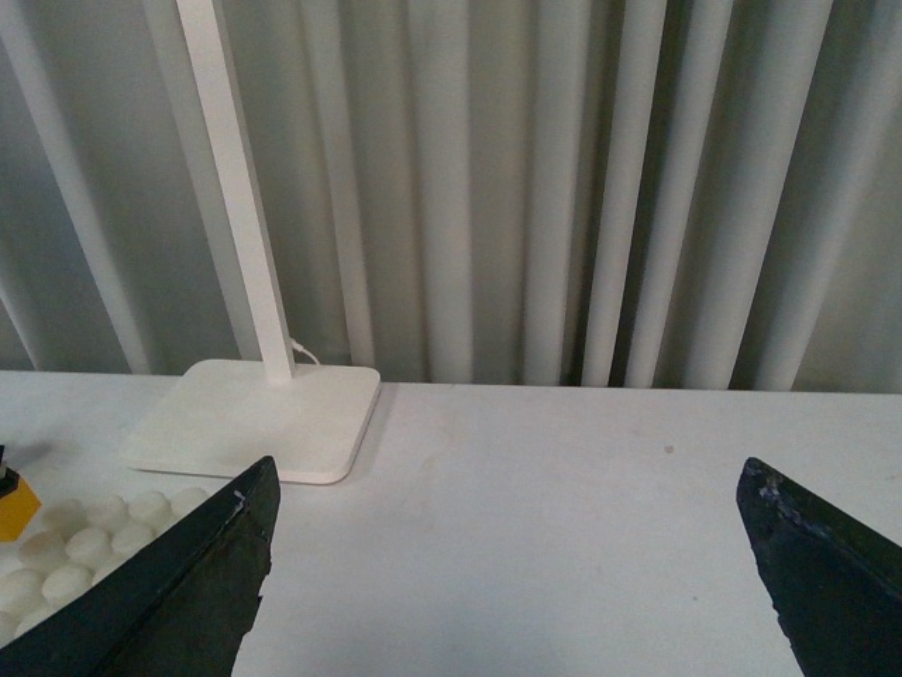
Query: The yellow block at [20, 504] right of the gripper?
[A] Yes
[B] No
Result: B
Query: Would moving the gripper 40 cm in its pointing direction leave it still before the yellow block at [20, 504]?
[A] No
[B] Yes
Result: A
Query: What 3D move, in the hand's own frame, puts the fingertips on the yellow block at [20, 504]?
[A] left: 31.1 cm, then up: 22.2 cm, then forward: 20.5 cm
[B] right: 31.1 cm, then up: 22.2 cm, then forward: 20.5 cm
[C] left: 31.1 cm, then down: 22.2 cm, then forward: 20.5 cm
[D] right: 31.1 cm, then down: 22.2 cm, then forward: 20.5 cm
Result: C
